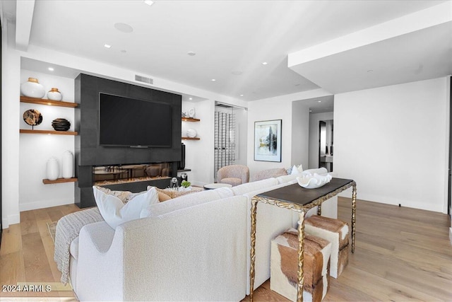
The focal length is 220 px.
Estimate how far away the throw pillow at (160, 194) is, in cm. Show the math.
Edge pixels: (148, 185), (167, 200)
Physical size ~ 18.4 cm
Size in pixels = sqrt((167 - 148)**2 + (200 - 185)**2) = 24 px
Distance from the camera = focal length * physical size / size in pixels = 220 * 18.4 / 24 = 168.7 cm
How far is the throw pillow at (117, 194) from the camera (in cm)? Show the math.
Edge pixels: (93, 188), (133, 195)
Physical size ~ 33.9 cm
Size in pixels = sqrt((133 - 93)**2 + (195 - 188)**2) = 41 px
Distance from the camera = focal length * physical size / size in pixels = 220 * 33.9 / 41 = 181.9 cm
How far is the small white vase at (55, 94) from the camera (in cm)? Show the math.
Edge pixels: (46, 94), (62, 94)
Physical size ~ 29.4 cm
Size in pixels = 62 - 46 = 16 px
Distance from the camera = focal length * physical size / size in pixels = 220 * 29.4 / 16 = 404.2 cm
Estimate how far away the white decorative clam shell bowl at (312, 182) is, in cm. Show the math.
Edge pixels: (296, 179), (332, 178)
Physical size ~ 32.1 cm
Size in pixels = sqrt((332 - 296)**2 + (179 - 178)**2) = 36 px
Distance from the camera = focal length * physical size / size in pixels = 220 * 32.1 / 36 = 196.2 cm
